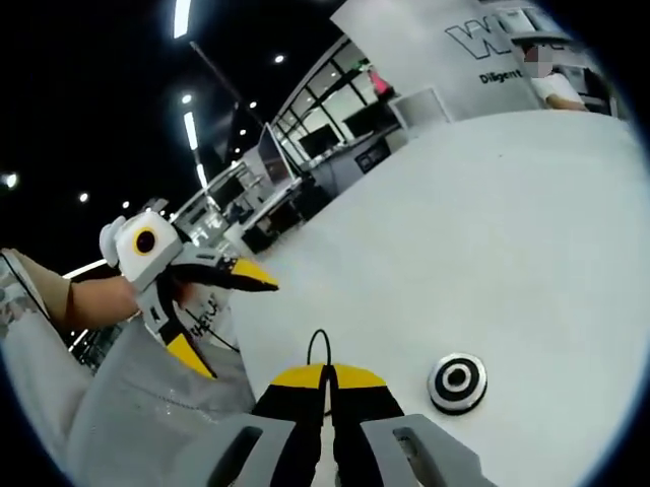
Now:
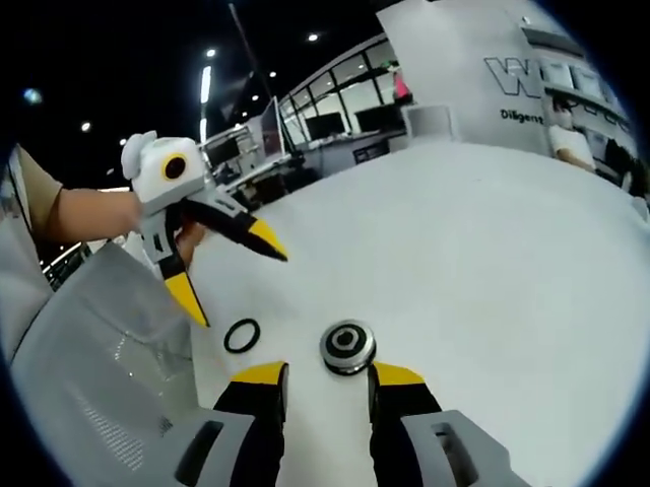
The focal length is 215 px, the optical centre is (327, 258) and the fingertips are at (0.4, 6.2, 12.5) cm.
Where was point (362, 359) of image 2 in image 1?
[478, 393]
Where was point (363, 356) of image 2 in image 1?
[479, 392]
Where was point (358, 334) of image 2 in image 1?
[469, 369]
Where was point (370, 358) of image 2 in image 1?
[482, 388]
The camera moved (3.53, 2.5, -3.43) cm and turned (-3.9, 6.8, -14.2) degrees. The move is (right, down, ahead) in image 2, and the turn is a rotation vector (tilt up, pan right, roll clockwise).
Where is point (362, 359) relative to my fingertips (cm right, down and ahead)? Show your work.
Same point in image 1: (478, 393)
Lens distortion: too large to triangulate
Estimated depth ≈ 13.9 cm
Right of the camera ≈ 2.5 cm
Down from the camera ≈ 7.2 cm
From the fingertips = (right, down, depth) − fingertips = (2.5, 7.2, 13.9) − (0.4, 6.2, 12.5) = (2.1, 1.0, 1.4) cm
Between the fingers? maybe
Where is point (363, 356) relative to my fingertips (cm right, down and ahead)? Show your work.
Same point in image 1: (479, 392)
Lens distortion: too large to triangulate
Estimated depth ≈ 13.9 cm
Right of the camera ≈ 2.5 cm
Down from the camera ≈ 7.0 cm
From the fingertips = (right, down, depth) − fingertips = (2.5, 7.0, 13.9) − (0.4, 6.2, 12.5) = (2.1, 0.8, 1.4) cm
Between the fingers? maybe
